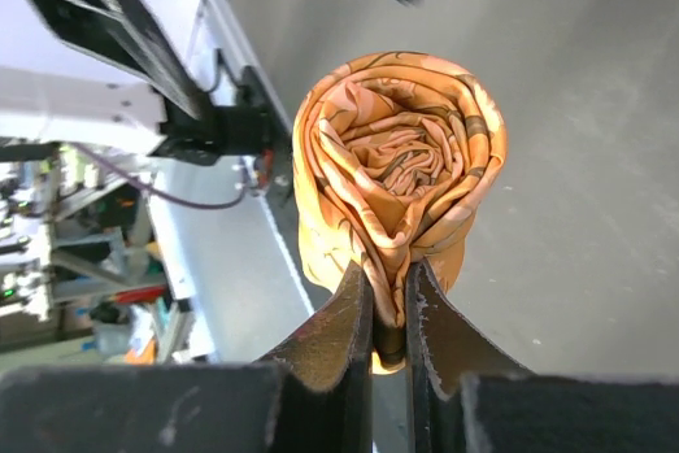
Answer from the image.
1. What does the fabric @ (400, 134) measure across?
The breadth of the fabric @ (400, 134) is about 5.1 centimeters.
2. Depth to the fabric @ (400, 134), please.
Measured from the camera, the fabric @ (400, 134) is 13.9 centimeters away.
